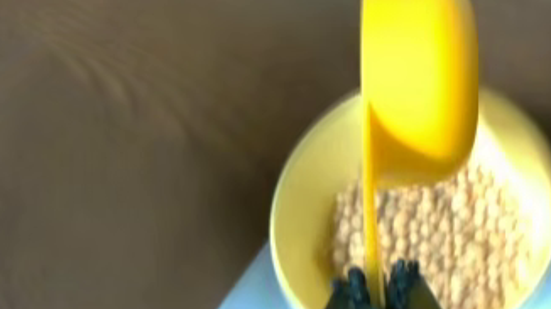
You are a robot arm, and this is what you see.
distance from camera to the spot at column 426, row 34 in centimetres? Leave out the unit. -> 11
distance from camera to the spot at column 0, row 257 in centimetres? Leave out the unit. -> 43
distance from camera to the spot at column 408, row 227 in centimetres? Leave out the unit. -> 25
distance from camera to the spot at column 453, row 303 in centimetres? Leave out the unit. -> 22
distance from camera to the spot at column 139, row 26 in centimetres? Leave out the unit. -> 50
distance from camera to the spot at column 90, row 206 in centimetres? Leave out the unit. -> 41
